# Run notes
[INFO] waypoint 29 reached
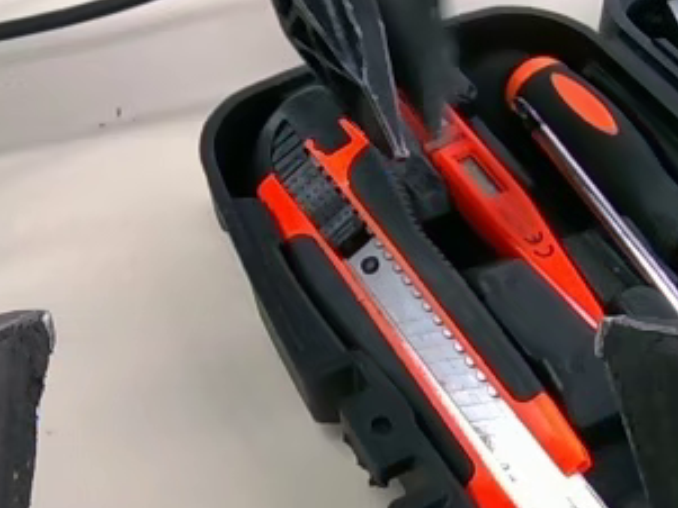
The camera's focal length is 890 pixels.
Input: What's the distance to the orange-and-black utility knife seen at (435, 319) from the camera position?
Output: Approx. 0.23 meters
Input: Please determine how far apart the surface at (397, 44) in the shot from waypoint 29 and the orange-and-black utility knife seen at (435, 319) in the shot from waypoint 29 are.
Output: Approx. 0.07 meters
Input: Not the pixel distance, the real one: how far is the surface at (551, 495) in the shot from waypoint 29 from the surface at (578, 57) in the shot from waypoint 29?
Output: Approx. 0.16 meters
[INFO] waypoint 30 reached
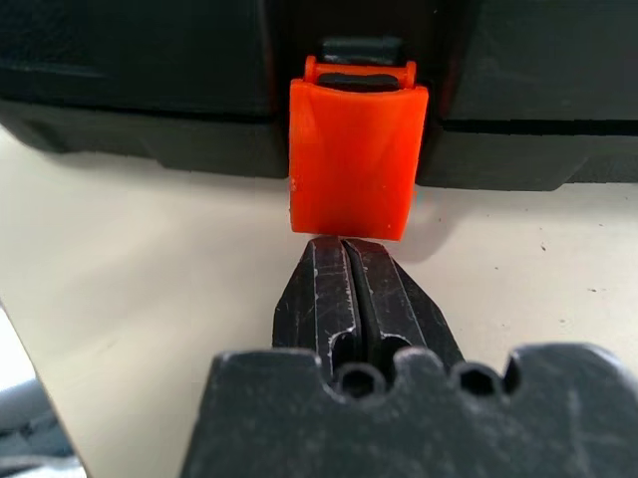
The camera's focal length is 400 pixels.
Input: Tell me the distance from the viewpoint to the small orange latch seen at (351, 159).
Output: Approx. 0.08 meters
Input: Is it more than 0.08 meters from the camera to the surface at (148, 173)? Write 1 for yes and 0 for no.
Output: 1
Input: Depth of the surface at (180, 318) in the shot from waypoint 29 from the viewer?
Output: Approx. 0.26 meters
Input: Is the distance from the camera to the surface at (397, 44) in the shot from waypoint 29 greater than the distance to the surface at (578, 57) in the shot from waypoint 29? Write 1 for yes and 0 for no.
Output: 0
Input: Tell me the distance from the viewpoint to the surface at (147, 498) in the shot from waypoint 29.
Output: Approx. 0.22 meters
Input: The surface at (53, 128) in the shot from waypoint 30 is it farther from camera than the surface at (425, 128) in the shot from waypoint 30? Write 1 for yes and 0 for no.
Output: 1
